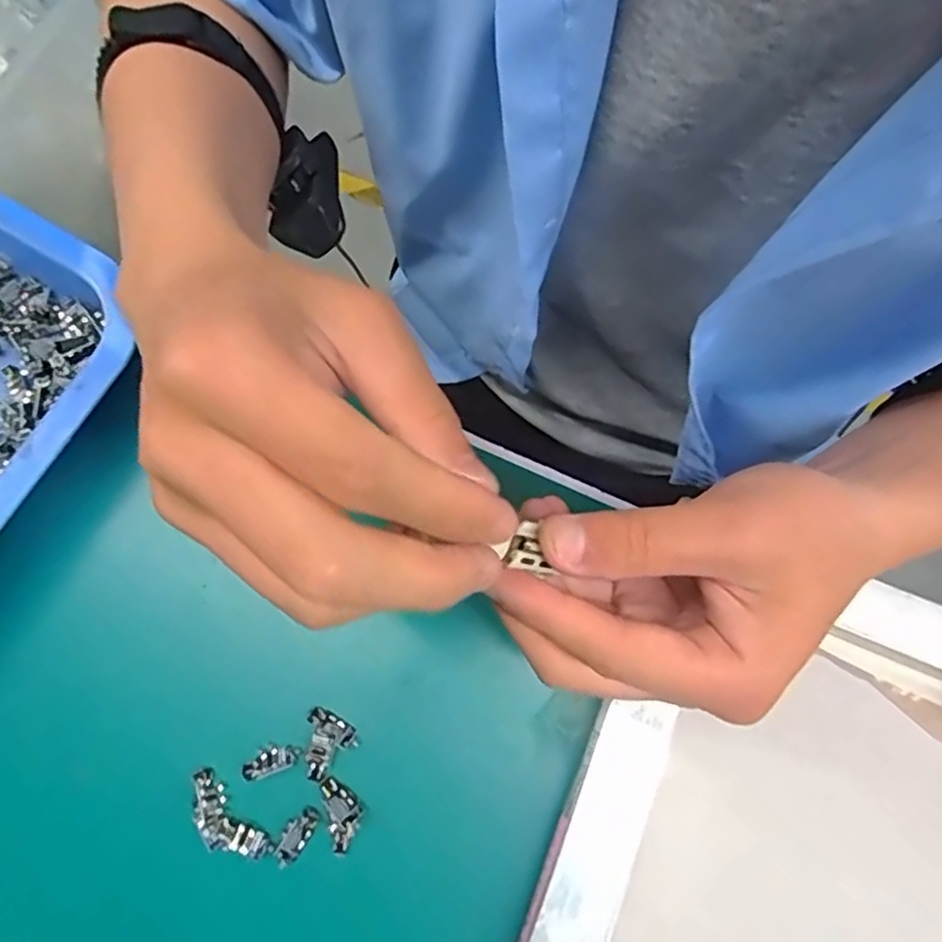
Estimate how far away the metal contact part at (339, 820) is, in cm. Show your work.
Opposite edges: (329, 775), (345, 853)
Real size ≈ 3.6 cm
Apparent size = √((345 - 329)² + (853 - 775)²) = 80 px
Focal length ≈ 660 px
Distance = focal length × real size / apparent size = 660 × 3.6 / 80 = 29.7 cm
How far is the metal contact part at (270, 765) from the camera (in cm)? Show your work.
Opposite edges: (241, 772), (300, 749)
Real size ≈ 3.0 cm
Apparent size = √((300 - 241)² + (772 - 749)²) = 63 px
Distance = focal length × real size / apparent size = 660 × 3.0 / 63 = 31.4 cm
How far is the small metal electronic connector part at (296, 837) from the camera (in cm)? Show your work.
Opposite edges: (314, 807), (278, 863)
Real size ≈ 3.0 cm
Apparent size = √((314 - 278)² + (863 - 807)²) = 67 px
Distance = focal length × real size / apparent size = 660 × 3.0 / 67 = 29.6 cm
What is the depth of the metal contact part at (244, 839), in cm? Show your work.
Opposite edges: (223, 848), (271, 848)
Real size ≈ 2.2 cm
Apparent size = 271 - 223 = 48 px
Distance = focal length × real size / apparent size = 660 × 2.2 / 48 = 30.3 cm
